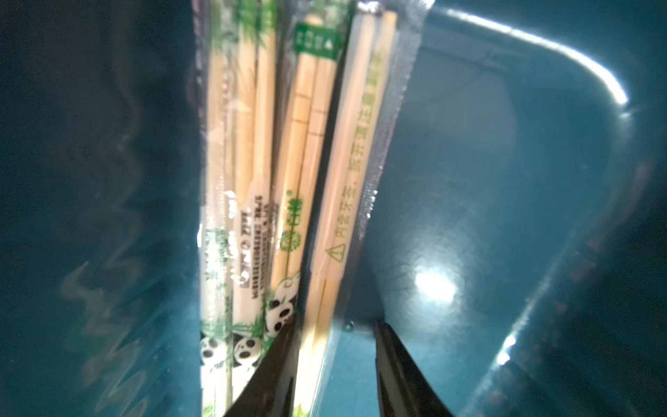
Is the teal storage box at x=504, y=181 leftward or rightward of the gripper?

right

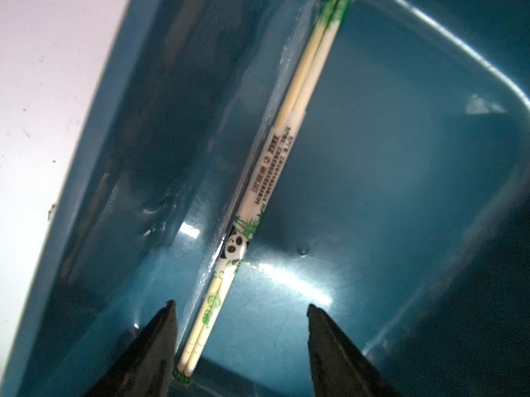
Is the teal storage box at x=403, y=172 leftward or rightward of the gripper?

right

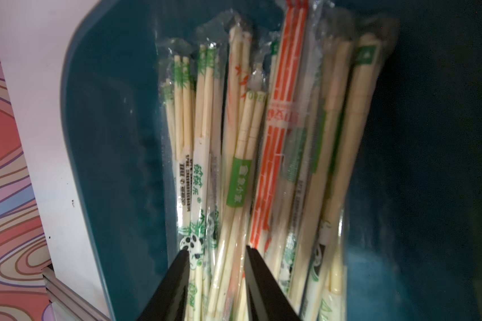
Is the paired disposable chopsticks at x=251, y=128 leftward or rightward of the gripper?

right

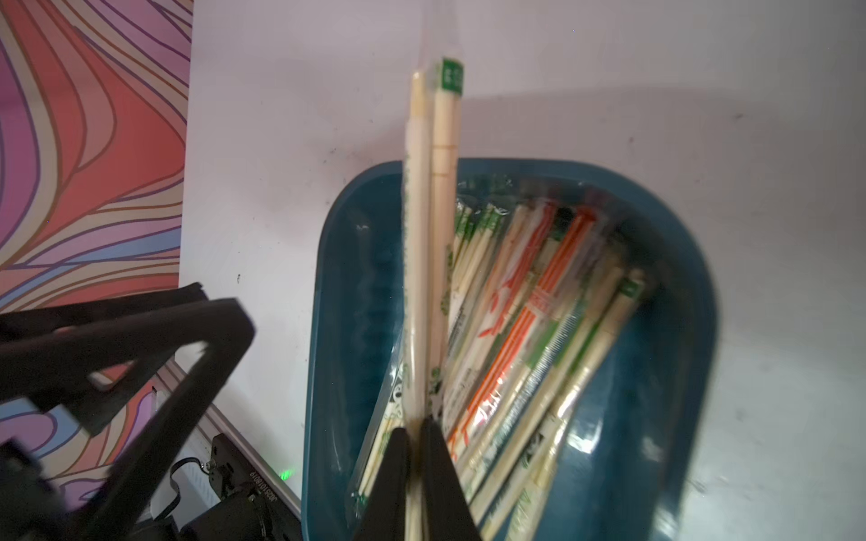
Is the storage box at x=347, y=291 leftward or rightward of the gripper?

left

